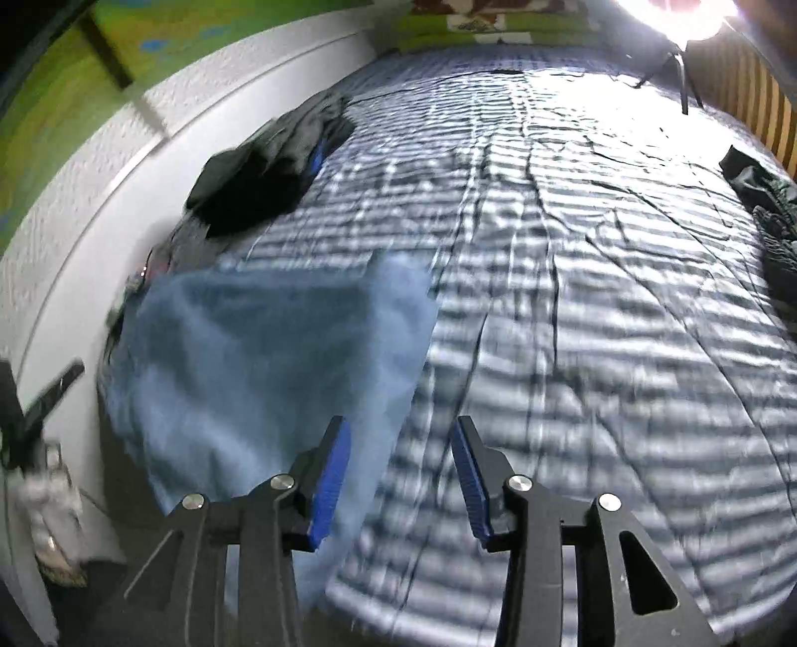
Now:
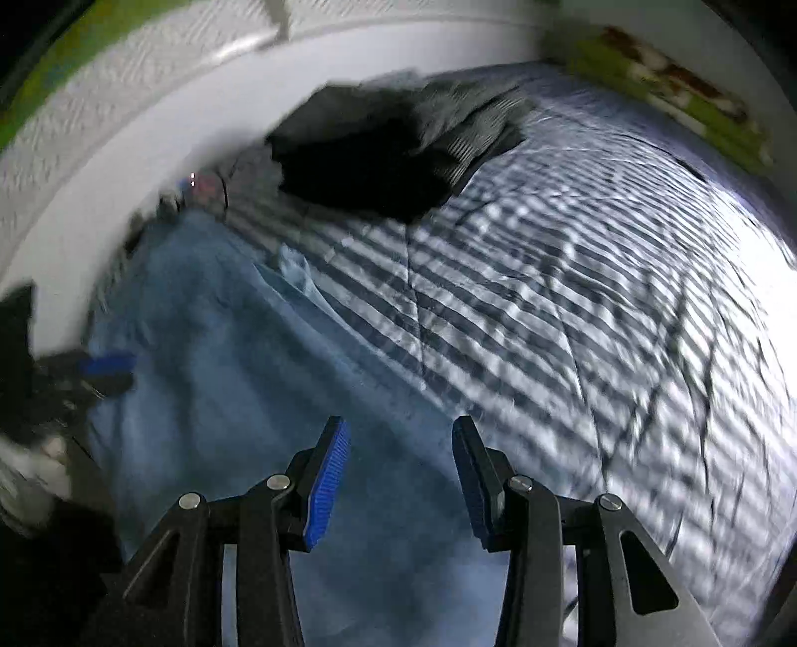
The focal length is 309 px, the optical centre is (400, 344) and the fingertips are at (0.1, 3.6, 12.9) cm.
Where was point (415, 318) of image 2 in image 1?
[305, 250]
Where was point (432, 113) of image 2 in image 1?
[268, 140]
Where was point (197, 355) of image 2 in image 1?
[185, 334]
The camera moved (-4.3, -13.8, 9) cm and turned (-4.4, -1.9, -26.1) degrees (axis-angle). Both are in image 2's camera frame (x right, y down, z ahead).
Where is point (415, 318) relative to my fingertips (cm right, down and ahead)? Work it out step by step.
In image 1: (305, 250)
Lens distortion: too large to triangulate
Depth by eye ≈ 20.8 cm
Right of the camera = (x - centre x) · depth / focal length = (415 - 400) · 20.8 / 309 = 1.0 cm
Down from the camera = (y - centre y) · depth / focal length = (318 - 344) · 20.8 / 309 = -1.8 cm
From the fingertips = (right, down, depth) - fingertips = (1.0, -1.8, 20.8) - (0.1, 3.6, 12.9) = (0.9, -5.4, 7.9) cm
Between the fingers? no
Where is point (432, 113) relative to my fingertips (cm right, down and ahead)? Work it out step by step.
In image 1: (268, 140)
Lens distortion: too large to triangulate
Depth by eye ≈ 17.9 cm
Right of the camera ≈ 2.3 cm
Down from the camera ≈ -17.0 cm
From the fingertips = (right, down, depth) - fingertips = (2.3, -17.0, 17.9) - (0.1, 3.6, 12.9) = (2.2, -20.6, 5.0) cm
Between the fingers? no
